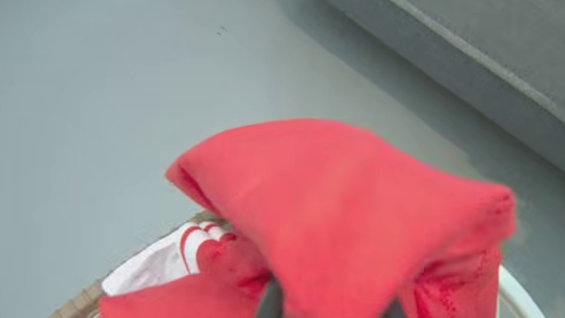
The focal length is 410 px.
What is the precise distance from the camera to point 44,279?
32.9cm

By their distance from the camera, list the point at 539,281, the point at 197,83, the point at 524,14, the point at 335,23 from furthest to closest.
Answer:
the point at 335,23
the point at 197,83
the point at 539,281
the point at 524,14

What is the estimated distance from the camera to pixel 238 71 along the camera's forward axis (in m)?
0.438

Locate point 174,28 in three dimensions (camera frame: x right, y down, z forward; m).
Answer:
(-0.116, -0.141, 0.462)

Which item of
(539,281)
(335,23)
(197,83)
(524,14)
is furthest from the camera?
(335,23)

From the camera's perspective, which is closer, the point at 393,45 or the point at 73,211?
the point at 73,211

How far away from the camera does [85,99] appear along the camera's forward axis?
0.411m

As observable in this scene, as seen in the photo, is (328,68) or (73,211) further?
(328,68)

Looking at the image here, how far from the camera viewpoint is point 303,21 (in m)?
0.478

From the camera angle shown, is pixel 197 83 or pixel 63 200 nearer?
pixel 63 200

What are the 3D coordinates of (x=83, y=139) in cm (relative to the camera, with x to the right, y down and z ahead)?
(-18.3, -1.8, 39.1)

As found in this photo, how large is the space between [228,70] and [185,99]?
2.20 inches

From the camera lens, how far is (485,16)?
11.35 inches

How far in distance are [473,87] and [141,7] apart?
0.363 metres

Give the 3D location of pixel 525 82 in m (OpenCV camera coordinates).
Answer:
(0.186, -0.059, 0.297)

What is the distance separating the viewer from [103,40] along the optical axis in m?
0.448

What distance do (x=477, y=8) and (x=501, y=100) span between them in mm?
86

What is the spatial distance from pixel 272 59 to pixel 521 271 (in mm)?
327

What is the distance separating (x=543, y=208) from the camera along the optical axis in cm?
37.7

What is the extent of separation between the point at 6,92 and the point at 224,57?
21.3 centimetres

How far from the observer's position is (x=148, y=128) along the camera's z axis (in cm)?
39.9

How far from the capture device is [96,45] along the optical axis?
445mm

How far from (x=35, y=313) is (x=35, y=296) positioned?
0.013 metres
